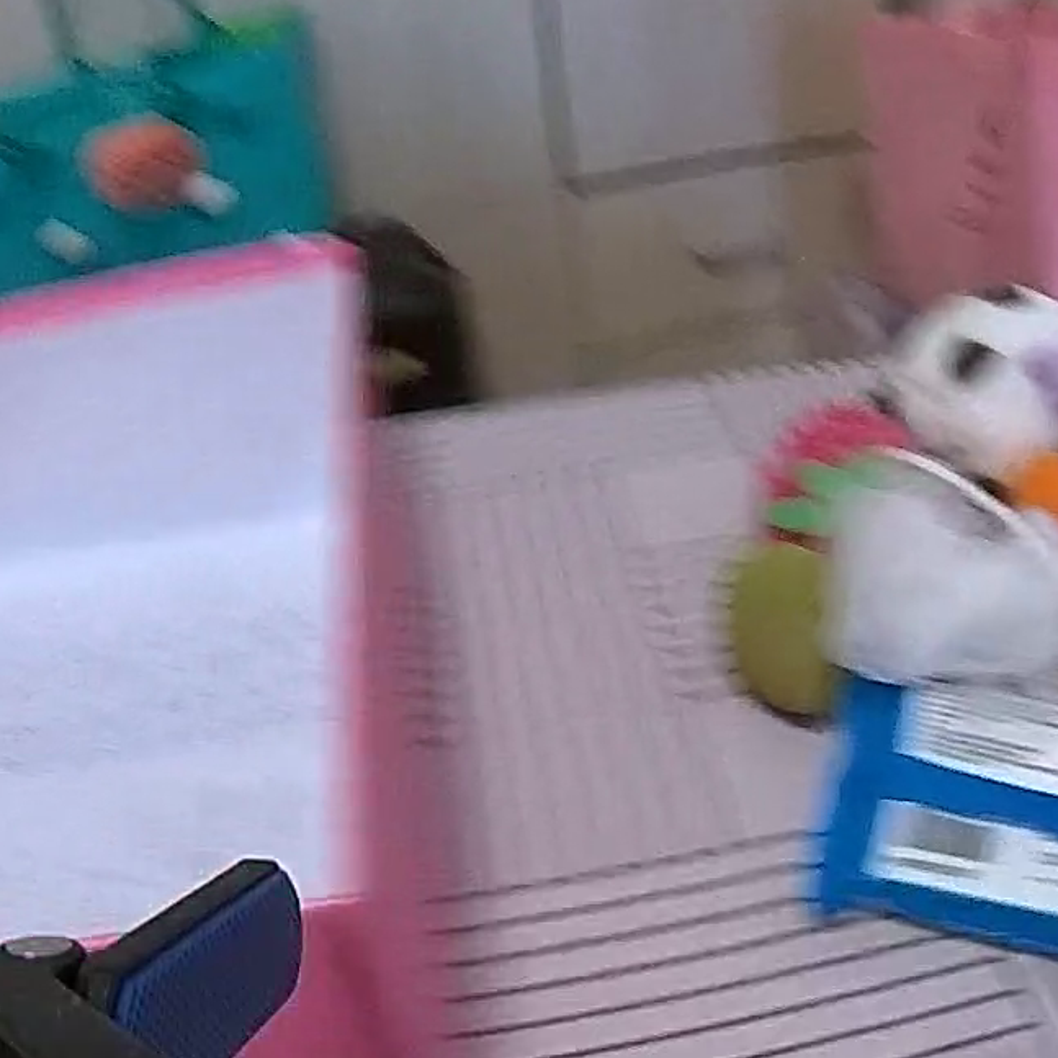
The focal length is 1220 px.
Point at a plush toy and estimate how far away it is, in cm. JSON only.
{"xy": [962, 391], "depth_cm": 41.2}
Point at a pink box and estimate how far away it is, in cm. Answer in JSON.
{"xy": [44, 620], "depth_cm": 40.2}
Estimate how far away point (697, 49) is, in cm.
110.3
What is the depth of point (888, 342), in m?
1.184
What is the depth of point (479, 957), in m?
0.293
